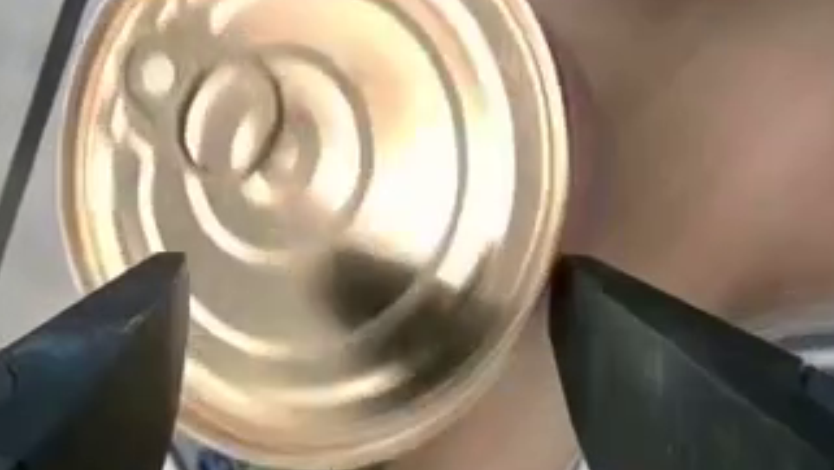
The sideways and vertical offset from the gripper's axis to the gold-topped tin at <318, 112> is 0.3 in to the left and 0.8 in up.
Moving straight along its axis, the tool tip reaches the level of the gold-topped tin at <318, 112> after 0.6 in.
